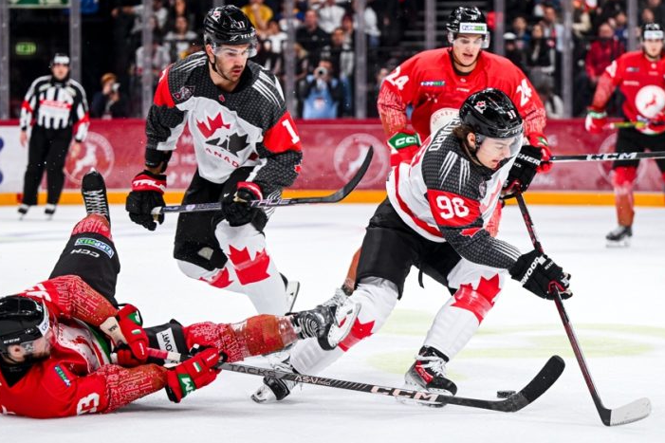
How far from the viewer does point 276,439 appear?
6.51m

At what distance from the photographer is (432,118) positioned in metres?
10.2

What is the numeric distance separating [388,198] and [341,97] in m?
13.3

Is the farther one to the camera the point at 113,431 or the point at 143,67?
the point at 143,67

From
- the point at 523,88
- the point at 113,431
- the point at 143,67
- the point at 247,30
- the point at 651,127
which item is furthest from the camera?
the point at 143,67

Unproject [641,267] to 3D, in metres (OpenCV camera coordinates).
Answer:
(1.69, 0.25, 13.91)

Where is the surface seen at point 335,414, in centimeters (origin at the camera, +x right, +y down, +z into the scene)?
(1, 54, 715)

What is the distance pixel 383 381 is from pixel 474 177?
45.1 inches

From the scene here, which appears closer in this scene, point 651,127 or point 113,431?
point 113,431

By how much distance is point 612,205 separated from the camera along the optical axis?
20.9m

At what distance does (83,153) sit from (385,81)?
422 inches

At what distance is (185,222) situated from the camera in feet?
28.9

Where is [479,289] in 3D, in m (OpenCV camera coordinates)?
(0.44, 0.20, 7.55)

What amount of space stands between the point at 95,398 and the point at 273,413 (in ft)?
1.89

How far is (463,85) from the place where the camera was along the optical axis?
32.8ft

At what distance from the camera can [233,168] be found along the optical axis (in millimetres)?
8725

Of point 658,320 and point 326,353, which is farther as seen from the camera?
point 658,320

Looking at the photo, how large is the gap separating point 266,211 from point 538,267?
1.86 m

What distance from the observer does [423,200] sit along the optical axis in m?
7.52

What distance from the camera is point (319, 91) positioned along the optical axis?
2114 centimetres

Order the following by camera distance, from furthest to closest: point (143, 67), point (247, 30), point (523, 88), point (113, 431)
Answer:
point (143, 67)
point (523, 88)
point (247, 30)
point (113, 431)

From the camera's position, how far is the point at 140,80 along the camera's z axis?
69.1ft

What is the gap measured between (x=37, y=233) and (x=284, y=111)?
854 cm
